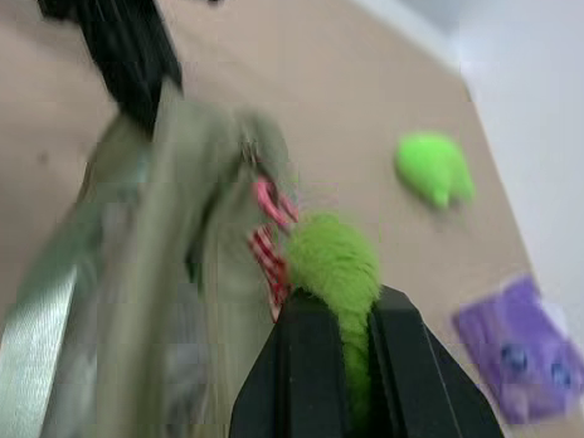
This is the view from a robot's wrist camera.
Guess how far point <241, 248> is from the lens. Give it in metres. 0.141 metres
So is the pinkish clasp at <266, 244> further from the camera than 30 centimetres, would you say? no
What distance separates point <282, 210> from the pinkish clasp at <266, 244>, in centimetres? 2.1 centimetres
